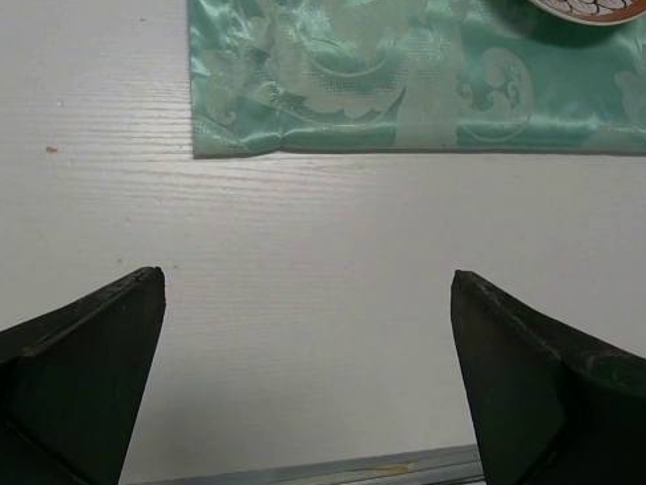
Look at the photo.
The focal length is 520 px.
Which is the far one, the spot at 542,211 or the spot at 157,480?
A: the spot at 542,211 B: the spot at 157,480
A: the spot at 542,211
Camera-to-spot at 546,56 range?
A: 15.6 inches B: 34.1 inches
A: 15.6 inches
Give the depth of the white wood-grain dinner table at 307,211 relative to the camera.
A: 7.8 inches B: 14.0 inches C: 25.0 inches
B: 14.0 inches
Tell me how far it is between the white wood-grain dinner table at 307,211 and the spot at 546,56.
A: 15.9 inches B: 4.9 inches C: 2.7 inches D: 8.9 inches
D: 8.9 inches
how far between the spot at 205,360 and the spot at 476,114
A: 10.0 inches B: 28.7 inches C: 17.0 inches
A: 10.0 inches
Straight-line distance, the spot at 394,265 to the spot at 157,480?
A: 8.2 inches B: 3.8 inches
A: 8.2 inches
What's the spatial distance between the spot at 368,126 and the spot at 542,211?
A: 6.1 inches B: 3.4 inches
A: 6.1 inches
